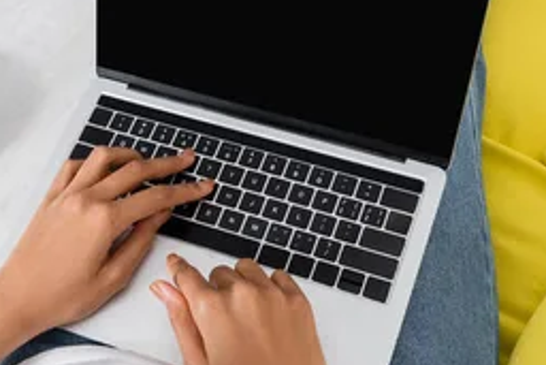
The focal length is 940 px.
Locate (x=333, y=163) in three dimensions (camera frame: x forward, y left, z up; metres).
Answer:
(0.86, -0.05, 0.02)

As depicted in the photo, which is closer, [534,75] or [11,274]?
[11,274]

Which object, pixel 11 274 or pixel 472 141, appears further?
pixel 472 141

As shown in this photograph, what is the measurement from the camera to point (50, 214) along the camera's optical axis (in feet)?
2.52

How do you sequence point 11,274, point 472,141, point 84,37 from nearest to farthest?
point 11,274
point 472,141
point 84,37

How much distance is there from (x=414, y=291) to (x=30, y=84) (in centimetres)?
81

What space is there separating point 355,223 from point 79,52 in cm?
77

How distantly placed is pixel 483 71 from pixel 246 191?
0.95 ft

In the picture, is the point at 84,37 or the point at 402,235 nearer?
the point at 402,235

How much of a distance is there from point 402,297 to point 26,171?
28.7 inches

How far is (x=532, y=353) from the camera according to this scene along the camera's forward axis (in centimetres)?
78

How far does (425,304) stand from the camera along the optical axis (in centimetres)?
82

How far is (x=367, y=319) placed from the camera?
2.57 feet

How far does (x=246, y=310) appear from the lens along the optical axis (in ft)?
2.32

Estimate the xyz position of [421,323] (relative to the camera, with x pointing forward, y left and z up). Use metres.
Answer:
(0.82, -0.12, -0.12)

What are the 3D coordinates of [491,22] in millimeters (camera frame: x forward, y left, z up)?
(1023, -234, 172)

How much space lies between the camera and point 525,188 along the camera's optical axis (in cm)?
94

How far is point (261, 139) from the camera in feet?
2.85

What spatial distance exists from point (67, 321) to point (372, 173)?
0.97 feet

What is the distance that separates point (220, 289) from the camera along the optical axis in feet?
2.39

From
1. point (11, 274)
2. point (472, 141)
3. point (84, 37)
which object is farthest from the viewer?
point (84, 37)

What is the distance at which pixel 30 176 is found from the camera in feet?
4.40

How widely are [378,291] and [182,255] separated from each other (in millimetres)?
168
